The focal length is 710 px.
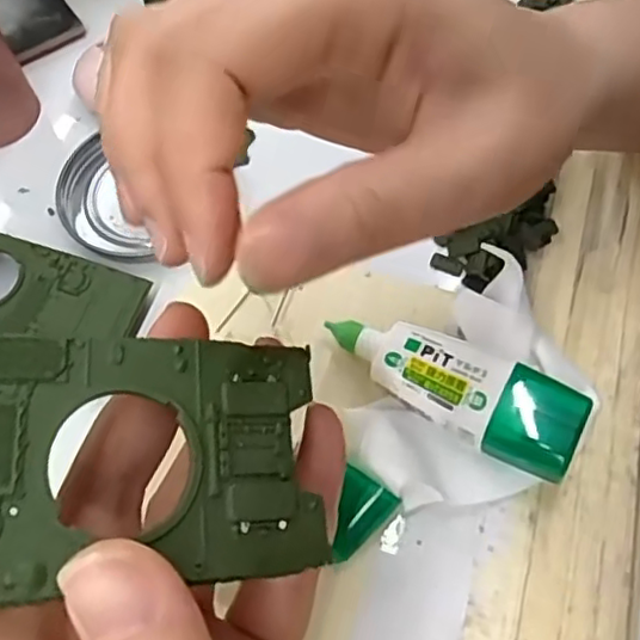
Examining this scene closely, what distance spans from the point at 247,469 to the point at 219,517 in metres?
0.010

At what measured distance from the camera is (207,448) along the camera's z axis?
144mm

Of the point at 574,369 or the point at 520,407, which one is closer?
the point at 520,407

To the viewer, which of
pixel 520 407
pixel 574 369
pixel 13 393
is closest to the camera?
pixel 13 393

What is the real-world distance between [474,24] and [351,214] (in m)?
0.051

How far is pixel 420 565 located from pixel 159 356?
151mm

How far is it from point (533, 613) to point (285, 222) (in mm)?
181

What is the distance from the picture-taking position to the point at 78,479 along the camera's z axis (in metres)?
0.158

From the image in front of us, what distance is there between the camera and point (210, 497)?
0.141 m

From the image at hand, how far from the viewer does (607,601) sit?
0.251 metres

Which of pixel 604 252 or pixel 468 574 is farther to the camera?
pixel 604 252

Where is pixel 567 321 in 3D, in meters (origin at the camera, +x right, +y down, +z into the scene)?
(0.099, -0.001, 0.287)

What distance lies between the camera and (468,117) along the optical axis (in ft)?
0.501

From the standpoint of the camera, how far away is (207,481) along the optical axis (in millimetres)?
142

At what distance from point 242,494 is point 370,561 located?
0.129 metres

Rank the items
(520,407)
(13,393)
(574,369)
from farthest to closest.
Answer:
(574,369) → (520,407) → (13,393)

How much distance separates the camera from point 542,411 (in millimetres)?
250

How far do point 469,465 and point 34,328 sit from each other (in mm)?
174

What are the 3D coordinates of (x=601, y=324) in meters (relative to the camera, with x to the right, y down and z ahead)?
(0.114, 0.000, 0.291)

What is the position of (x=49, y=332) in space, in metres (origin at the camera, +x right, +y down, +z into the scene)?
(-0.106, 0.004, 0.282)

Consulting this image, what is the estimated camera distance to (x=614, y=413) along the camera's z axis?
0.274m

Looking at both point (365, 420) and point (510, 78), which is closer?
point (510, 78)

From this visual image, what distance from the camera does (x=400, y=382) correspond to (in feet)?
0.870
